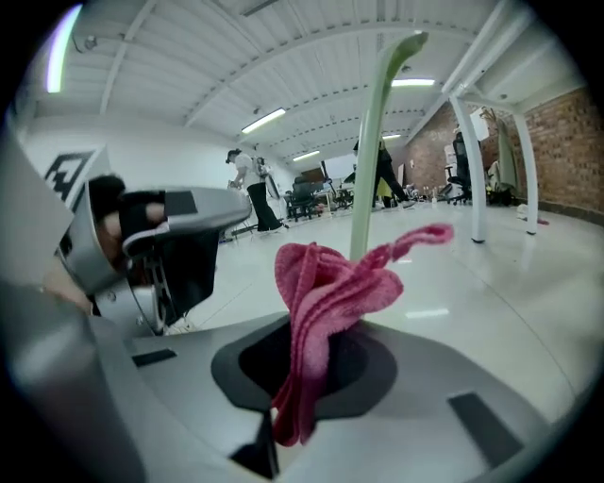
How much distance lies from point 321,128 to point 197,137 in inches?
145.63

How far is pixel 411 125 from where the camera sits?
361.1 centimetres

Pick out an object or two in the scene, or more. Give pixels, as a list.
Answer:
- pale green toilet brush handle (372, 141)
- bunched pink cloth (327, 287)

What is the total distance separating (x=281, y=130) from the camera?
3780 mm

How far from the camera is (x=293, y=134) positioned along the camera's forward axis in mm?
4133

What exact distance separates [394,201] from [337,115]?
318.6 centimetres

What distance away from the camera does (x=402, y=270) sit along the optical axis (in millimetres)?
453

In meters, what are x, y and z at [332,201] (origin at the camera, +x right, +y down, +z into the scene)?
(0.947, -1.455, 4.936)

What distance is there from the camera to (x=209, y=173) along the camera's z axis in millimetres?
2817

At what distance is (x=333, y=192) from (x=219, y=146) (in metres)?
3.775

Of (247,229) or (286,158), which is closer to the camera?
(247,229)

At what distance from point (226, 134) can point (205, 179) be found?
66.28 inches

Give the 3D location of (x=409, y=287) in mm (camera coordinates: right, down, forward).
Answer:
(303, 133, 357)

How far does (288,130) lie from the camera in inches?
151.78

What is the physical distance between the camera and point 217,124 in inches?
103.71

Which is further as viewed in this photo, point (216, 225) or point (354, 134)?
point (354, 134)

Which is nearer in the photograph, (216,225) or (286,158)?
(216,225)

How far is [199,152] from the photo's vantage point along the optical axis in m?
2.528
